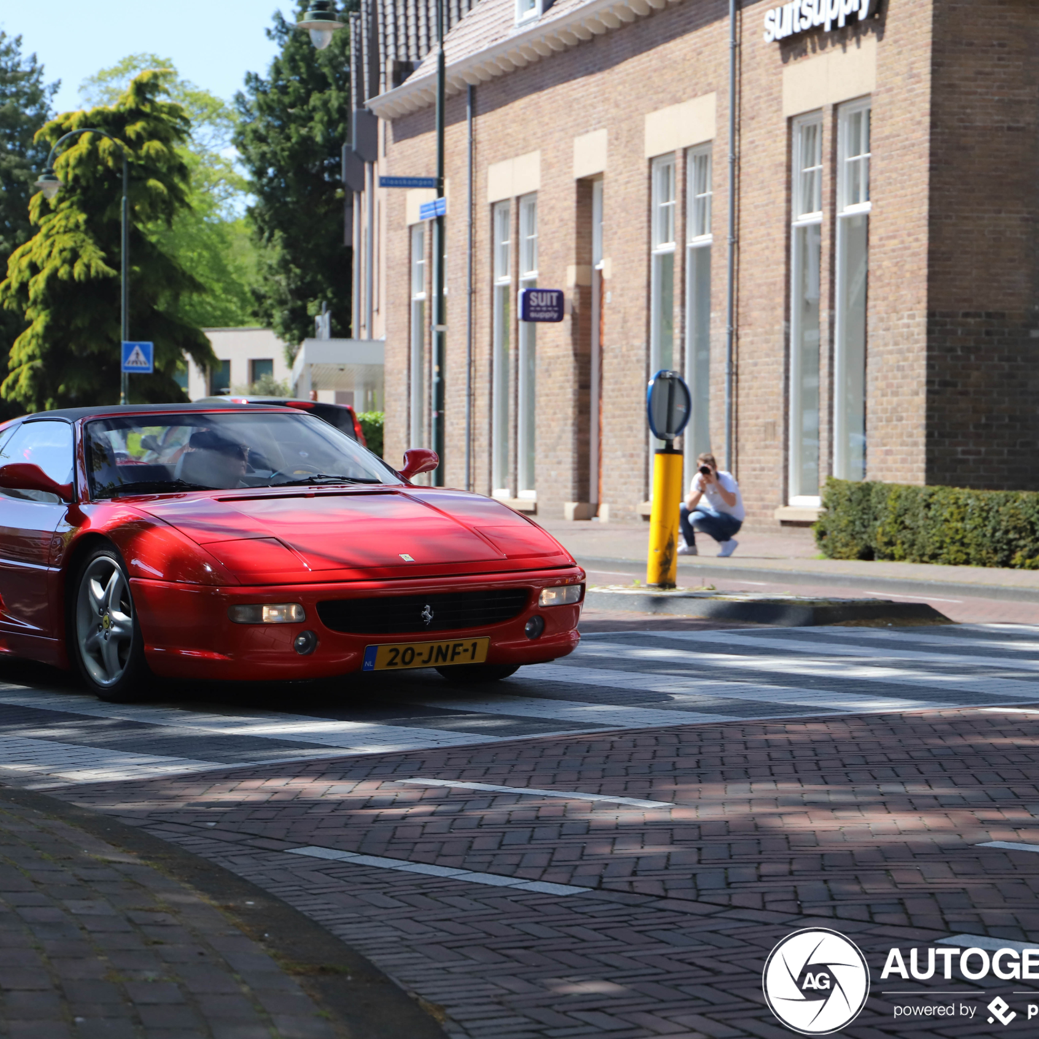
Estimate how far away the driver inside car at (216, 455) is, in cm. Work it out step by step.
Endpoints: (183, 450), (242, 478)
True span ≈ 32.3 cm
Apparent span = √((242 − 183)² + (478 − 450)²) = 65 px
Focal length ≈ 1930 px
Distance = focal length × true span / apparent span = 1930 × 32.3 / 65 = 959.1 cm
